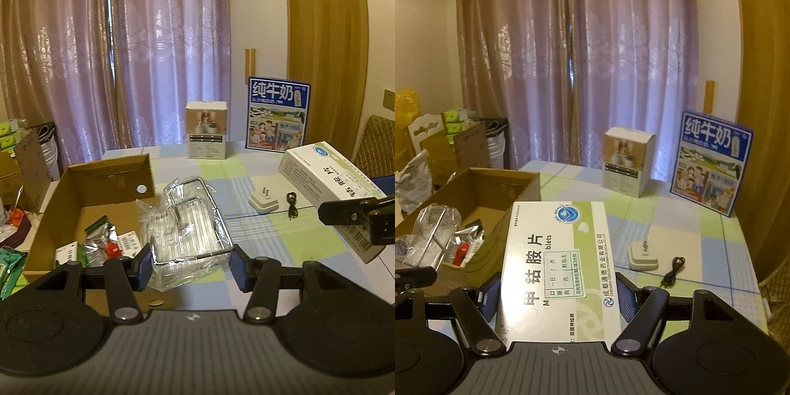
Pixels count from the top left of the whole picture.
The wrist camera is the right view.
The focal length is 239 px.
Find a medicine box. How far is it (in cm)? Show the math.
Pixel: (558, 260)
Edge pixels: (502, 273), (615, 275)
Span in the image = √((615 - 502)² + (275 - 273)²) = 113 px
Physical span ≈ 6.3 cm
Depth = focal length × physical span / span in the image = 239 × 6.3 / 113 = 13.3 cm
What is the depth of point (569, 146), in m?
1.708
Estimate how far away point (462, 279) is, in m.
0.329
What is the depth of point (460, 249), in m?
0.449
